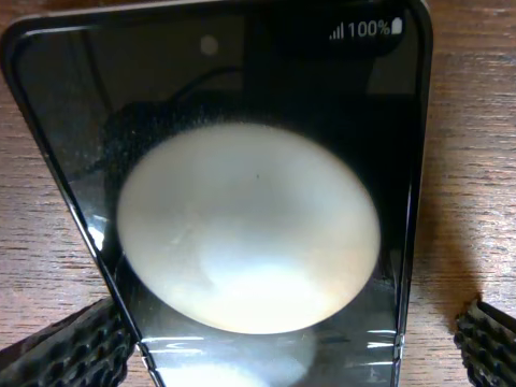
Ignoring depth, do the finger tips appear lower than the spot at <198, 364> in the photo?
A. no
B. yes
A. no
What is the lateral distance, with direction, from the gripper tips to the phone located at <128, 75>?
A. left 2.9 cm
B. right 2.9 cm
A. left 2.9 cm
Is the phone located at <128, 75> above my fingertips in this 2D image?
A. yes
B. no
A. yes
